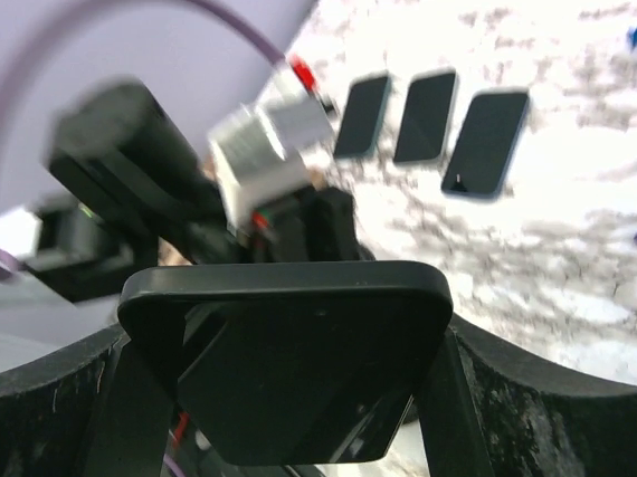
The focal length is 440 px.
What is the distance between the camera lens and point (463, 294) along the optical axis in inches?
18.90

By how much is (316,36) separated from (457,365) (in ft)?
2.80

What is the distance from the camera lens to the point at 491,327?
45.1cm

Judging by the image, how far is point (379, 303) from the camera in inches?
3.61

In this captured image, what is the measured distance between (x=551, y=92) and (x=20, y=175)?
757 mm

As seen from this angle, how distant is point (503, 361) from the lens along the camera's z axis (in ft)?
0.27

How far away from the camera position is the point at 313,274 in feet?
0.29

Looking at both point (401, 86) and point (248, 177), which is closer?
point (248, 177)

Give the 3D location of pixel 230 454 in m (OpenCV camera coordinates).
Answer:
(-0.032, 0.077, 0.157)

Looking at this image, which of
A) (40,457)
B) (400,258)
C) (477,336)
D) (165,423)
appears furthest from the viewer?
(400,258)

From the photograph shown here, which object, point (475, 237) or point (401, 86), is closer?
point (475, 237)

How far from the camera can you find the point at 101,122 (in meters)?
0.23

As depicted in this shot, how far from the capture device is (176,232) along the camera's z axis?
282mm

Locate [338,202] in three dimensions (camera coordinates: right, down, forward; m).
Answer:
(0.011, -0.020, 0.250)

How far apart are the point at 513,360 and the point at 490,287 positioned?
414 millimetres

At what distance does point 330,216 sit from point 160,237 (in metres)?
0.13

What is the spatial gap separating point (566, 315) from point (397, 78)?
420 mm

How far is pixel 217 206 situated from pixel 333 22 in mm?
675

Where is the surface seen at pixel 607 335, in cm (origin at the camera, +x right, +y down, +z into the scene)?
(25.9, 8.7, 39.1)

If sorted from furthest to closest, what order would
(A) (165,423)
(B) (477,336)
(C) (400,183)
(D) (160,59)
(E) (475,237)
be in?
(D) (160,59)
(C) (400,183)
(E) (475,237)
(A) (165,423)
(B) (477,336)

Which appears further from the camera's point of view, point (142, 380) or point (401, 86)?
point (401, 86)

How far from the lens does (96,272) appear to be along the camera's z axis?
0.29m

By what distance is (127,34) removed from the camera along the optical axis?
0.71 meters
